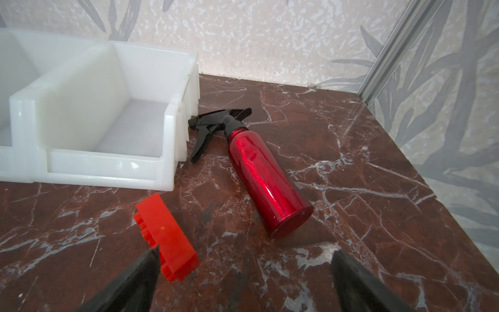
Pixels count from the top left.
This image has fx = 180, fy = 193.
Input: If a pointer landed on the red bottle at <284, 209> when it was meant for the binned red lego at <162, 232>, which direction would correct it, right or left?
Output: Left
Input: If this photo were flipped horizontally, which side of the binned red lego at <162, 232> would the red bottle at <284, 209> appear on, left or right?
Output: Left
